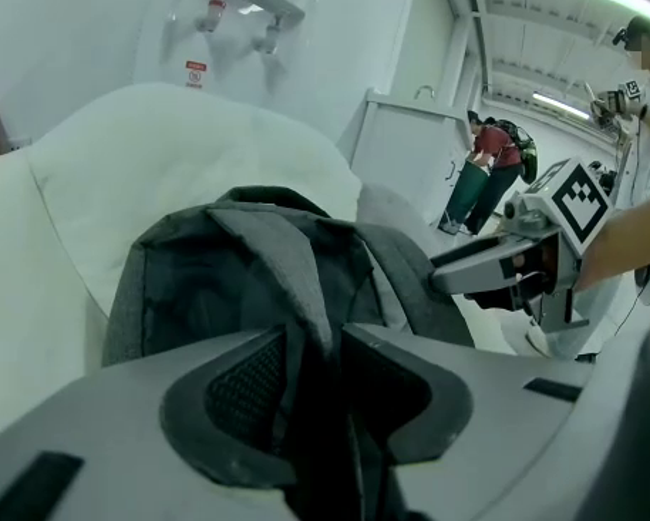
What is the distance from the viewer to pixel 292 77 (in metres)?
0.593

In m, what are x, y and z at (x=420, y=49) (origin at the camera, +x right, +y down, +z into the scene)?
(0.831, -1.695, 1.161)

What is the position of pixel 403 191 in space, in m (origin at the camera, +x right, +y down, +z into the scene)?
(0.416, -0.353, 1.048)

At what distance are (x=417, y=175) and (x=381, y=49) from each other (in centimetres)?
73.1

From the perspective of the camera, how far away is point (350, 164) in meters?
1.132

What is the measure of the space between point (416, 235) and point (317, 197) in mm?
220

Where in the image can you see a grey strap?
(290,275)

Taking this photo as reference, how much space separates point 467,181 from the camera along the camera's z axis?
1.713 meters

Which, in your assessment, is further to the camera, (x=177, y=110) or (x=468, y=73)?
(x=468, y=73)

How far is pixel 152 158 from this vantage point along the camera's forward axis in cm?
14.2

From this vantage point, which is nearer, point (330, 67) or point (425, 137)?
point (330, 67)

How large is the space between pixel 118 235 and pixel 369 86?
1239 millimetres

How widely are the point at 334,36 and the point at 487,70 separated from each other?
14.397ft

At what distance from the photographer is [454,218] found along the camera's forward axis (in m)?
1.922

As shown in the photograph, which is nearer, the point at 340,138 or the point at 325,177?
the point at 325,177

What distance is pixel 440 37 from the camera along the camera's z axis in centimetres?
132.2

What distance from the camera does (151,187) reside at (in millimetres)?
143

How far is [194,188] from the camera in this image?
17.3 centimetres
